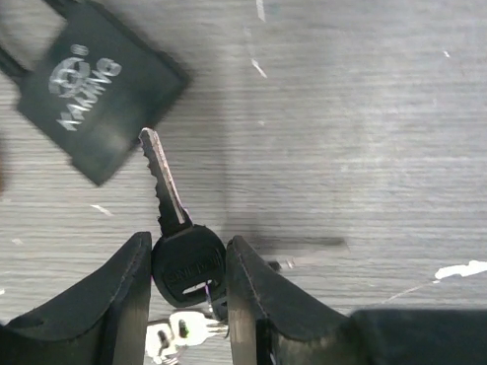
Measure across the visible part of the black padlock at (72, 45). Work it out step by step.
Actual size ≈ 5.1 cm
Opposite edges: (18, 109), (104, 8)
Size in the image = √((104 − 18)² + (109 − 8)²) = 133 px
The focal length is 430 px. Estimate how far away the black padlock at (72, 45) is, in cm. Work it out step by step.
Distance from the camera = focal length × actual size ÷ size in the image = 430 × 5.1 ÷ 133 = 16.5 cm
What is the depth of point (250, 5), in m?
0.166
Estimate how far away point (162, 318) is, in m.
0.218
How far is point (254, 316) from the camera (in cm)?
7.7
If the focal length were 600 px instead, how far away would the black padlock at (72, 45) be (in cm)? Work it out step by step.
Distance from the camera = focal length × actual size ÷ size in the image = 600 × 5.1 ÷ 133 = 23.0 cm
